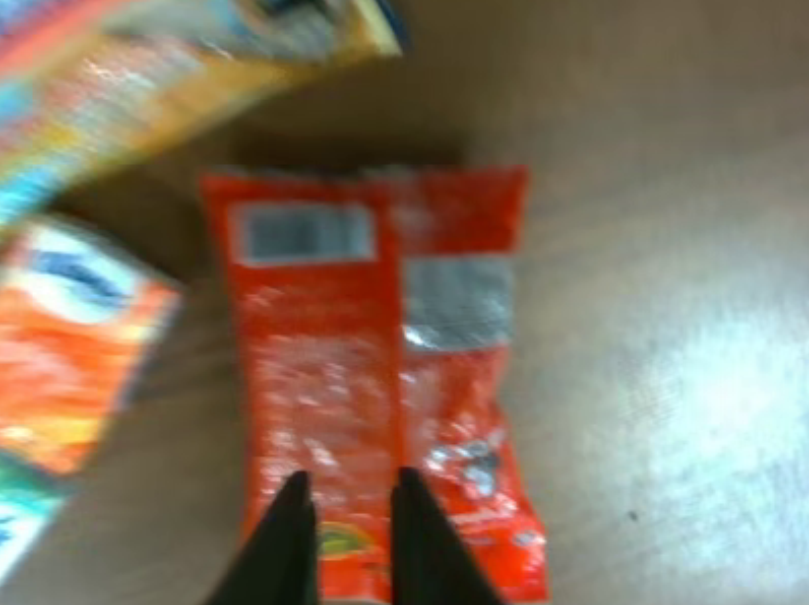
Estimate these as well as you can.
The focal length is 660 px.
Query: Answer false or true: the orange pack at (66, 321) is to the left of the red snack packet at (368, 260).
Result: True.
Query: Which way should the orange pack slide to reach the nearer side edge of the photo, left or right?
Result: Left.
